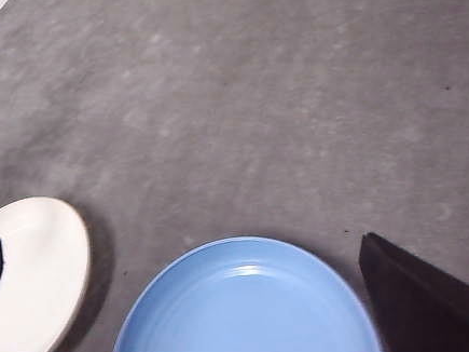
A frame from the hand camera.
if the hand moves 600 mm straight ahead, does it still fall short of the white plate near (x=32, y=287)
no
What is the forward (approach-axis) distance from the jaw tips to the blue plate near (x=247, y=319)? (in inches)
7.9 in
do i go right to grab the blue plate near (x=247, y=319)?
yes
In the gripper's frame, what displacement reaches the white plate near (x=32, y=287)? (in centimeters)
14.8 cm to the left, 24.7 cm down, 29.4 cm forward
